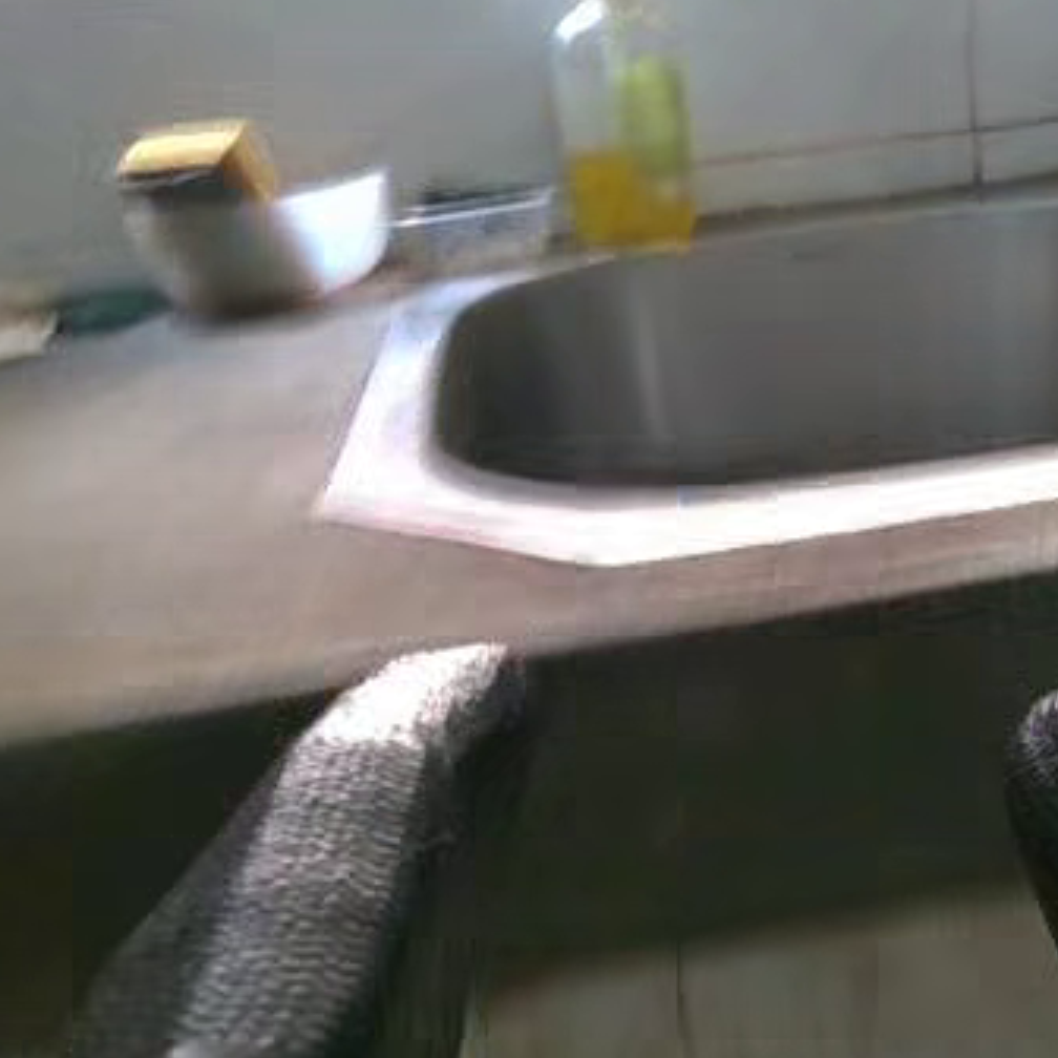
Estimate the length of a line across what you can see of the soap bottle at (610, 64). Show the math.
True span ≈ 6.5 cm
Edges: (556, 72), (675, 55)
Apparent span = √((675 - 556)² + (72 - 55)²) = 120 px
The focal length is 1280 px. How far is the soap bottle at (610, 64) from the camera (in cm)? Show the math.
Distance = focal length × true span / apparent span = 1280 × 6.5 / 120 = 69.3 cm
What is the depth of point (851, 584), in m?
0.253
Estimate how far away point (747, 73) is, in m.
0.755
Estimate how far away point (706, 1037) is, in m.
0.315
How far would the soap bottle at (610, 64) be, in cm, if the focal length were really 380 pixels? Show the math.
Distance = focal length × true span / apparent span = 380 × 6.5 / 120 = 20.6 cm
